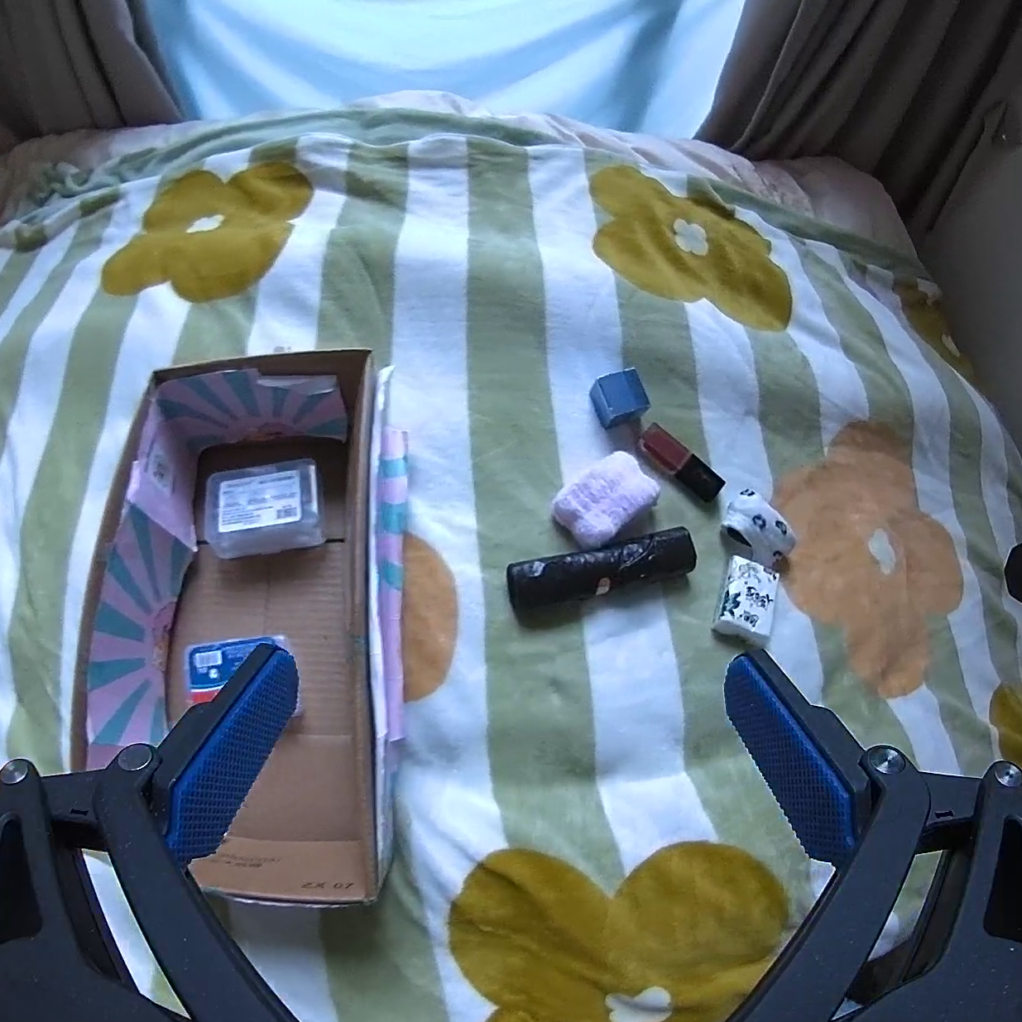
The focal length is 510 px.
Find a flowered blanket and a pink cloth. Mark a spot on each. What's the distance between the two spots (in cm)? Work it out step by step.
Flowered blanket: at (597, 880), depth ≈ 28.5 cm
Pink cloth: at (611, 491), depth ≈ 39.9 cm
Offset across the image ≈ 27.4 cm
Depth offset = 39.9 - 28.5 = 11.4 cm
Straight-line distance = √(offset across the image² + depth offset²) = √(27.4² + 11.4²) = 29.7 cm
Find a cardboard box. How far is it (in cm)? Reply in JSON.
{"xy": [313, 827], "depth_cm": 27.4}
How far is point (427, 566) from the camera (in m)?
0.372
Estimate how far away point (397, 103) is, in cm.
56.2
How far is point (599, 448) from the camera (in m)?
0.428
